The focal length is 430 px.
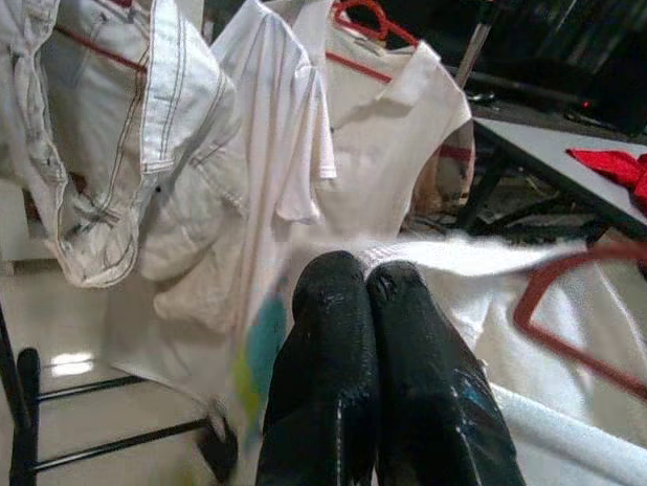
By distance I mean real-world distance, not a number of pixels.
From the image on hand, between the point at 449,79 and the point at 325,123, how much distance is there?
0.213 meters

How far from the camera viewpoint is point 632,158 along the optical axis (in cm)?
73.9

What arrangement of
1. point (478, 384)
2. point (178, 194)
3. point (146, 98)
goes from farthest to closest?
1. point (178, 194)
2. point (146, 98)
3. point (478, 384)

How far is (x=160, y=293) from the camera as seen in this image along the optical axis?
2.167ft

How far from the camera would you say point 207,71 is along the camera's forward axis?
1.422ft

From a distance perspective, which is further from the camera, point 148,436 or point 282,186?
point 148,436

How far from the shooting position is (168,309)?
654 millimetres

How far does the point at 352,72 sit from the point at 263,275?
12.48 inches

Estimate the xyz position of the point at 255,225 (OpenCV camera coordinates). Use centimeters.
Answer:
(-8.7, -2.2, 55.0)

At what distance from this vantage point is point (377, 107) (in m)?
0.610

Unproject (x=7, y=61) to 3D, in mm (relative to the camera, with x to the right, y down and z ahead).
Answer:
(-340, -196, 459)

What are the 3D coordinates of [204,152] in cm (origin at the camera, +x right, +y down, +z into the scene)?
(-13.6, -10.3, 48.7)

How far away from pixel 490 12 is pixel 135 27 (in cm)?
52.3

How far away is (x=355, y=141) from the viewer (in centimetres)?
64.6

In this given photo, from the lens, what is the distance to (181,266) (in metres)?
0.595

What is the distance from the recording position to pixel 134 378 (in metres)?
0.953

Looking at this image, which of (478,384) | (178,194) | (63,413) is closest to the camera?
(478,384)

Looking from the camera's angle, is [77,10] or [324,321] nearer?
[324,321]

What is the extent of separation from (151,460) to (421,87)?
835mm

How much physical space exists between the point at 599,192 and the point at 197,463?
2.866 feet

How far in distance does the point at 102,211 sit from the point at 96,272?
125mm

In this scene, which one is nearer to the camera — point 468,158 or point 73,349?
point 468,158

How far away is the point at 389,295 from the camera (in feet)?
0.252
